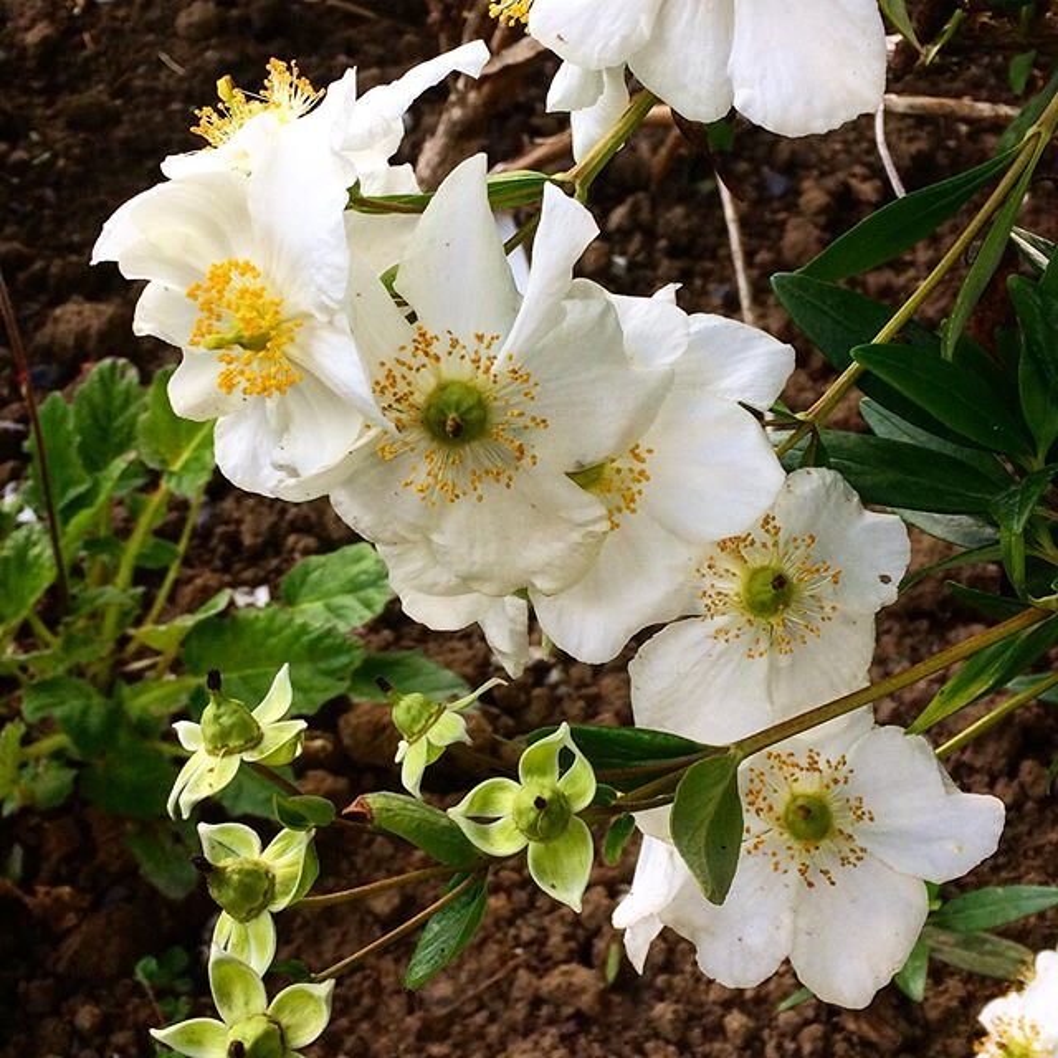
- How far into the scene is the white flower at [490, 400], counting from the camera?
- about 0.357 meters
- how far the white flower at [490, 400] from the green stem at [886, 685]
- about 0.082 meters
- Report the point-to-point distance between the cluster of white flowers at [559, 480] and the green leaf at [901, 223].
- about 0.116 meters
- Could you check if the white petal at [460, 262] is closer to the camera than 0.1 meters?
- no
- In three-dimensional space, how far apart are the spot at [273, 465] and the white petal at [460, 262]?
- about 0.043 meters
